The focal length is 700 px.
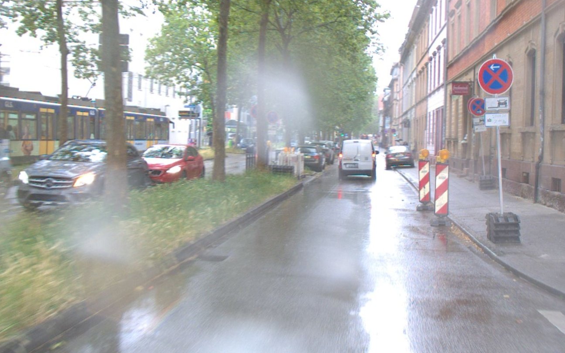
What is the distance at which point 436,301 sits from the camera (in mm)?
14832

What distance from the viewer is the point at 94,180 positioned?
1477 cm

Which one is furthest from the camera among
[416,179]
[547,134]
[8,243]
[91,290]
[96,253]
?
[416,179]

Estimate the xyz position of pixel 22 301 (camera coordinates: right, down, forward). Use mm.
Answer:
(-2039, 936, 5580)

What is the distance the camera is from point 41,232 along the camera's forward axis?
10065 mm

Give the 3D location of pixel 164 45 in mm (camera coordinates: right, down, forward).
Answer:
(-8843, -9419, 52418)

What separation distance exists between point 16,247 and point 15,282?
1.05 meters

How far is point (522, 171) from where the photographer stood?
19577 millimetres

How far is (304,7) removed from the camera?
3069cm

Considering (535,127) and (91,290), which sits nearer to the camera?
(91,290)

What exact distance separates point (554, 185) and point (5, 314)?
46.0ft

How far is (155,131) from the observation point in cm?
5059

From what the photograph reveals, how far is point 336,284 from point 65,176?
27.3 ft

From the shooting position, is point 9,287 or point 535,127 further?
point 535,127

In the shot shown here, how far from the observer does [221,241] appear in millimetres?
11658

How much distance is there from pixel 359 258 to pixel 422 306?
17.5 ft

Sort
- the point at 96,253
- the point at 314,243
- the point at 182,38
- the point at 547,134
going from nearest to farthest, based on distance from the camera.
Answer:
the point at 96,253 → the point at 314,243 → the point at 547,134 → the point at 182,38

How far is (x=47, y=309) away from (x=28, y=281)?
1.10ft

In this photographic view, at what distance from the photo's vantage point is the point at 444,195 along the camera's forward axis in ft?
49.0

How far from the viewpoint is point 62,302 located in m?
6.05

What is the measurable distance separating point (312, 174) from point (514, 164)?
612 inches

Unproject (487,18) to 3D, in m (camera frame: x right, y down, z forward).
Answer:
(7.68, -5.64, 26.02)

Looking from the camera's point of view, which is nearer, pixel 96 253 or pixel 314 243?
pixel 96 253
